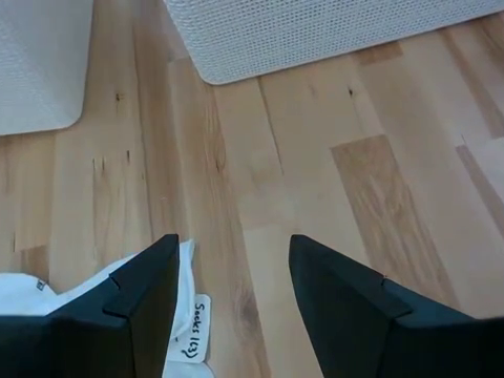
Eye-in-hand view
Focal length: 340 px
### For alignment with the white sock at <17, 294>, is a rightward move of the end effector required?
No

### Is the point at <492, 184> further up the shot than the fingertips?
Yes

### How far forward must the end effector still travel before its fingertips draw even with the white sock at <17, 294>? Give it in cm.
14.7 cm

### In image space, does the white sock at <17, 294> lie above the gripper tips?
No

